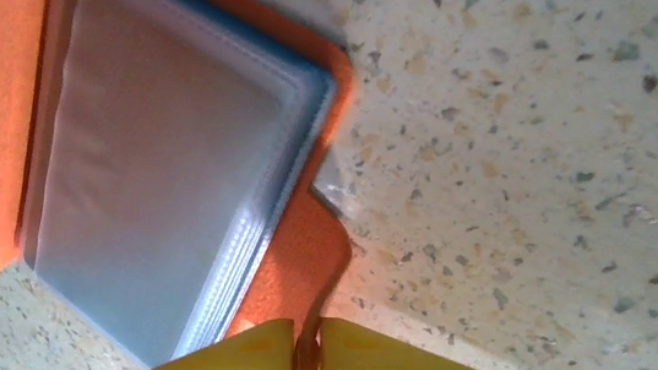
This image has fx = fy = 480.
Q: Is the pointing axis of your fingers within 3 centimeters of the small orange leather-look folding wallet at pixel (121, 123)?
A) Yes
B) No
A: B)
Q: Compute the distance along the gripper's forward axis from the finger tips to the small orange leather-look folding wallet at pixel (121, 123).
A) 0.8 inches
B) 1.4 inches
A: B)
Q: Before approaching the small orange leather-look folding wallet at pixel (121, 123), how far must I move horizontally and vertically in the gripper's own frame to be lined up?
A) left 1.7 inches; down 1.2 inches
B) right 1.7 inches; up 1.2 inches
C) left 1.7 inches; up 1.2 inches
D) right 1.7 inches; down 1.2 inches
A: C)
